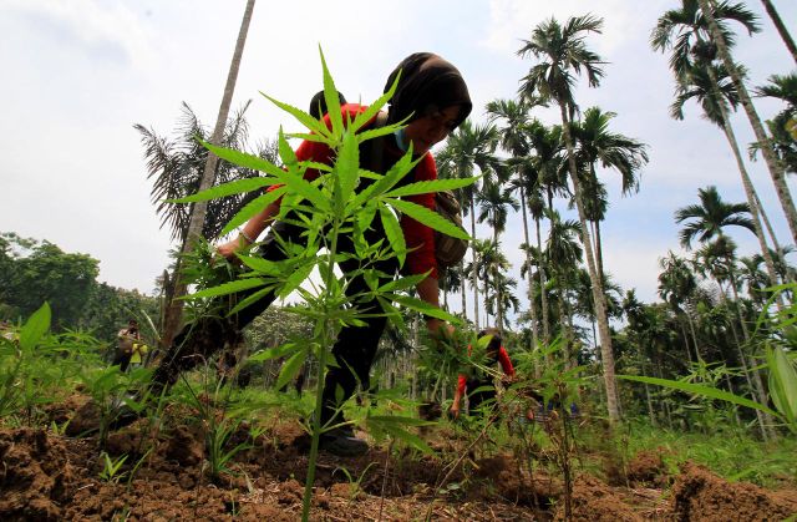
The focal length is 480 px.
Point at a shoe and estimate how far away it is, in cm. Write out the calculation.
Pixel: (343, 442)
Endpoints: (321, 437), (367, 449)
Span in the image = √((367 - 321)² + (449 - 437)²) = 48 px
Physical span ≈ 16.0 cm
Distance = focal length · physical span / span in the image = 480 · 16.0 / 48 = 160.0 cm
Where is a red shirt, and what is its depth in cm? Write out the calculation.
Pixel: (419, 173)
Endpoints: (325, 115), (436, 278)
Span in the image = √((436 - 325)² + (278 - 115)²) = 197 px
Physical span ≈ 67.9 cm
Distance = focal length · physical span / span in the image = 480 · 67.9 / 197 = 165.4 cm
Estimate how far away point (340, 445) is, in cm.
161.8
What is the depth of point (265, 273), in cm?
71.9
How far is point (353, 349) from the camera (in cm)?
171.0
